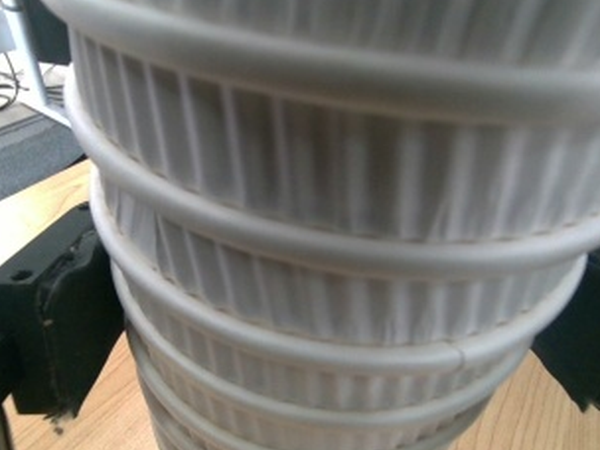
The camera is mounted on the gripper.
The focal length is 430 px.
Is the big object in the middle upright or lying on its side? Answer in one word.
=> Upright
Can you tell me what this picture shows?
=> A close-up of a pale, ribbed, ringed object that looks like stacked cups, between black gripper fingers above a wood-grain surface.
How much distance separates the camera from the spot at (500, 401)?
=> It's roughly 27.0cm from the lens.
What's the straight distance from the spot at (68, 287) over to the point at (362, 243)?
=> Roughly 5.2cm.
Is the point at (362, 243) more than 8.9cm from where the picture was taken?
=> No
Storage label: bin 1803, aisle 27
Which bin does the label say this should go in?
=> Bin 1803
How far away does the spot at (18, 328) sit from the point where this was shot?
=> Roughly 6.6cm.
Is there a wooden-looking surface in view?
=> Yes, there is.
